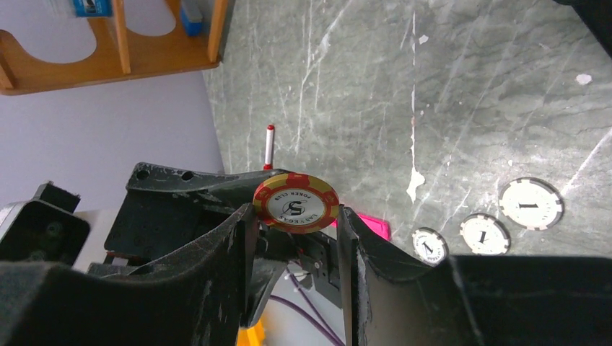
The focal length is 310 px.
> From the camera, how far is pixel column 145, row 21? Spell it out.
Twenty-one inches
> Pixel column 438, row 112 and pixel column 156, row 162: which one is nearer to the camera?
Pixel column 438, row 112
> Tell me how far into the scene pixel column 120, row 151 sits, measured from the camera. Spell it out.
Twenty-four inches
